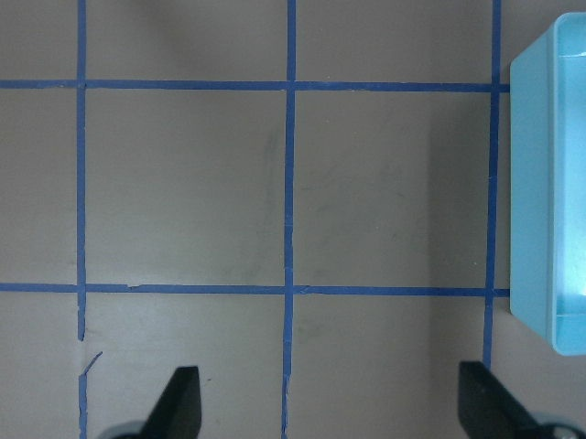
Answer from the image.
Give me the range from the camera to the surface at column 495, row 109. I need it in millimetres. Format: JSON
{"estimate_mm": 493}
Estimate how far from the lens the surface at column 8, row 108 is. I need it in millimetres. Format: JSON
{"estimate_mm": 496}
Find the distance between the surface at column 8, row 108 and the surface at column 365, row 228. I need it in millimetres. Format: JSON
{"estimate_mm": 442}
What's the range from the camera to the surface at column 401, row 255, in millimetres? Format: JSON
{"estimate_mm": 504}
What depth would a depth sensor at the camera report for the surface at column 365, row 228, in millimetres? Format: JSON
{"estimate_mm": 502}
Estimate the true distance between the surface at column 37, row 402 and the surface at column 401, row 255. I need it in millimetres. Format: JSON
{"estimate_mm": 476}
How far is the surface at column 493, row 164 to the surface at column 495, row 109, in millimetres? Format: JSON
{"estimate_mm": 63}
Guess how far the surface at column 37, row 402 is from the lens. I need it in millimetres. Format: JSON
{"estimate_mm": 517}
